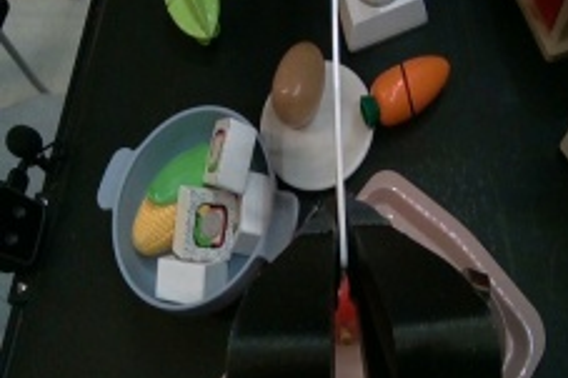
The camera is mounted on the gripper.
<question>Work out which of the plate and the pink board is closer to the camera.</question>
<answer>The pink board</answer>
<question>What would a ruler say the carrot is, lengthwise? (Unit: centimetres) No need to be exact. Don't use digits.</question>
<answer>Eight centimetres</answer>
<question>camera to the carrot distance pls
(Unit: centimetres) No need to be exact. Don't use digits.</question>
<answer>Thirty-two centimetres</answer>
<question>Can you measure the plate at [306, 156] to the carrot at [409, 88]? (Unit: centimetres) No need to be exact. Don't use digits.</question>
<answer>Nine centimetres</answer>
